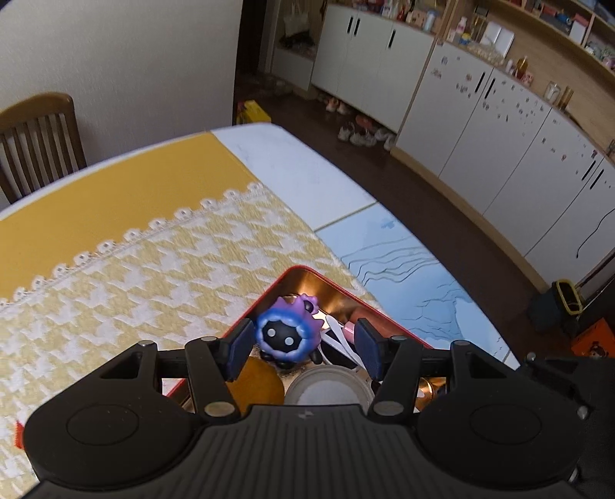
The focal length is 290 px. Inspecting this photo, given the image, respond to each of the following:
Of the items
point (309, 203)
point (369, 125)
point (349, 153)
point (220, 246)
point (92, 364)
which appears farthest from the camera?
point (369, 125)

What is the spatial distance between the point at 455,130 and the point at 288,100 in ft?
4.892

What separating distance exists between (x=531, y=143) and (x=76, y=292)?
1903mm

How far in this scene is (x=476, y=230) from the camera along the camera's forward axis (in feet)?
5.412

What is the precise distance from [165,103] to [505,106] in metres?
1.734

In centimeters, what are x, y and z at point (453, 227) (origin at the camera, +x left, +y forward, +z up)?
(-92.5, 161.4, 17.5)

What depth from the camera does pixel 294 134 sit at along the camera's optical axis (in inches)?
75.78

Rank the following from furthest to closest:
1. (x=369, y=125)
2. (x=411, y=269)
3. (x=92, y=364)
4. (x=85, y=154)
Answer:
(x=369, y=125) → (x=85, y=154) → (x=411, y=269) → (x=92, y=364)

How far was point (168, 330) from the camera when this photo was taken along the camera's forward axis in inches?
9.59

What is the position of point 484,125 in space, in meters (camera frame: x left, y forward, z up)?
(-1.072, 1.337, 0.776)

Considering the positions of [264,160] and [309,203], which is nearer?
[309,203]

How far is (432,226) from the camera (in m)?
1.581

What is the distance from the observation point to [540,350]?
116.7 cm

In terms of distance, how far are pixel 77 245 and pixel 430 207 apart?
1.804 metres

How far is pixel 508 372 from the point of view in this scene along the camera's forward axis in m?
0.064

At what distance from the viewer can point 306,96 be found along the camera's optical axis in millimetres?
2369

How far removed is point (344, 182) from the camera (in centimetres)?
43.5

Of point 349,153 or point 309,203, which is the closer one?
point 309,203

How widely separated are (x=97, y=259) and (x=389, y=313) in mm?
336

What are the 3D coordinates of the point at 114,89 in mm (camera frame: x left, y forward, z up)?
(682, 732, 599)

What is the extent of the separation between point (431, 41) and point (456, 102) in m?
0.437

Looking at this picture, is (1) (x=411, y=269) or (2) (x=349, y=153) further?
(2) (x=349, y=153)

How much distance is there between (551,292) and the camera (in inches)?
44.88
